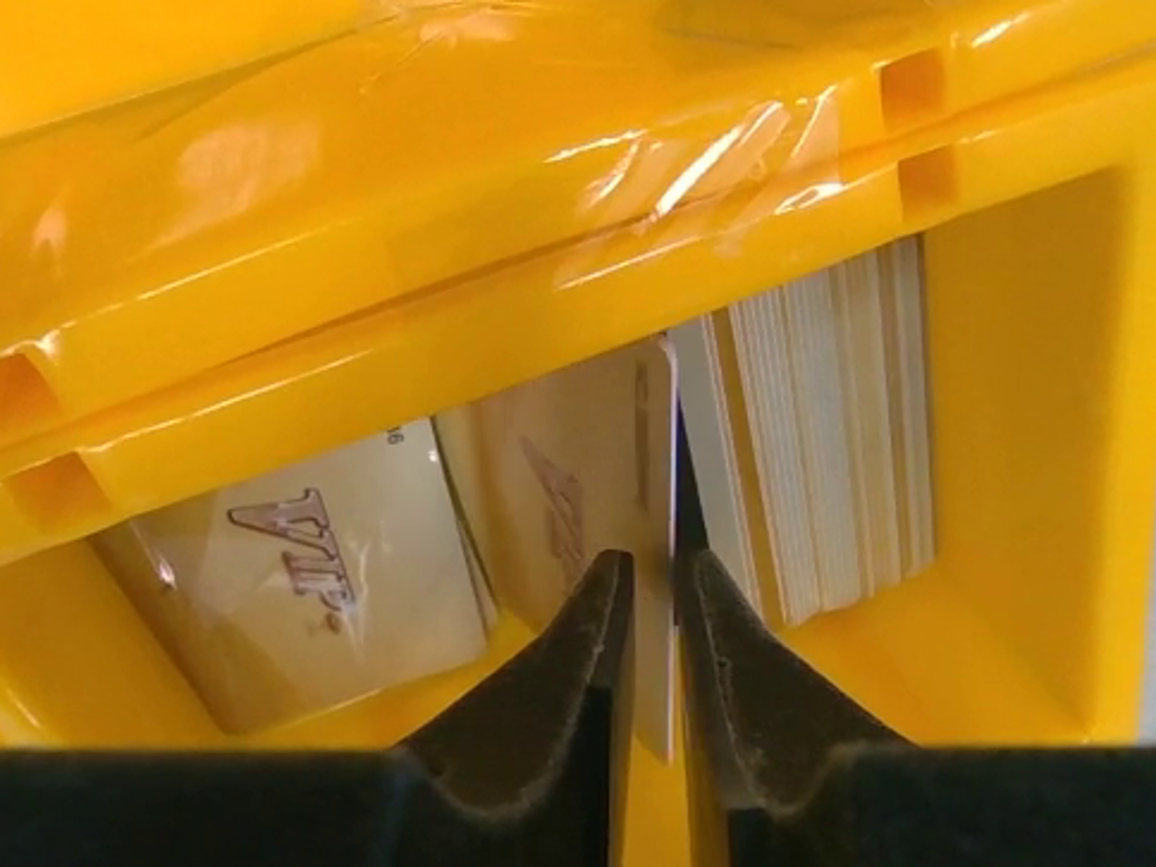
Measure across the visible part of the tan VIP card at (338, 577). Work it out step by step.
Physical size ≈ 5.7 cm
Endpoints: (164, 637), (462, 535)
Size in the image = √((462 − 164)² + (637 − 535)²) = 315 px
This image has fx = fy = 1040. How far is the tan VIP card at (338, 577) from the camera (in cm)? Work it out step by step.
Distance = focal length × physical size / size in the image = 1040 × 5.7 / 315 = 18.8 cm
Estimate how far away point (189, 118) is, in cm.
13.0
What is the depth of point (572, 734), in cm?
8.1
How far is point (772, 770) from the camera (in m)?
0.073
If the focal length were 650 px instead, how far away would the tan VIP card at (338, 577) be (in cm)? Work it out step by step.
Distance = focal length × physical size / size in the image = 650 × 5.7 / 315 = 11.8 cm
